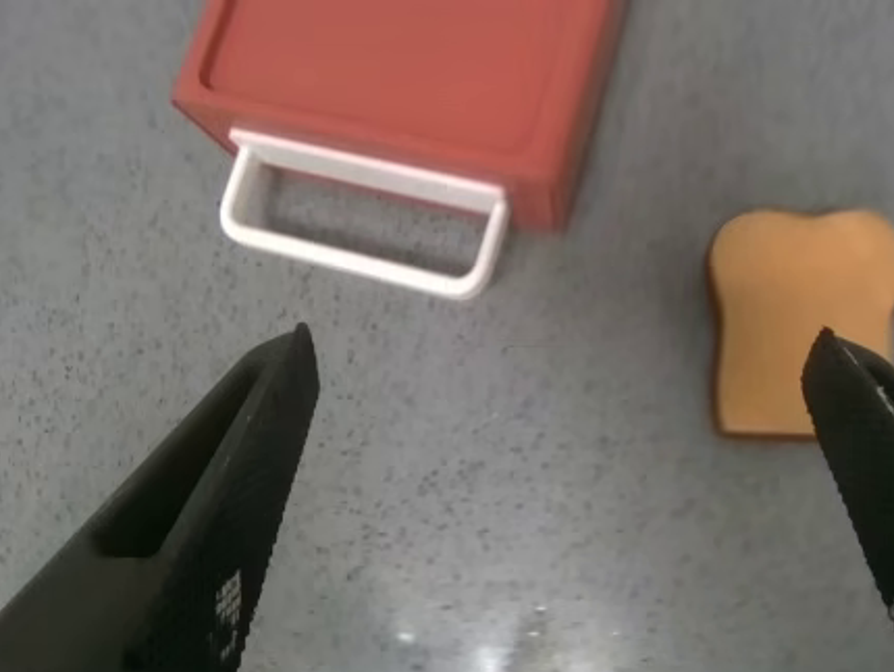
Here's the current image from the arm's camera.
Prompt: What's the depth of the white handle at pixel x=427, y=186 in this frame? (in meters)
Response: 0.332 meters

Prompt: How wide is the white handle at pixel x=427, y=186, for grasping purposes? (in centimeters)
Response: 5.6 centimeters

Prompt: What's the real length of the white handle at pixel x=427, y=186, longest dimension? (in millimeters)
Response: 149 millimeters

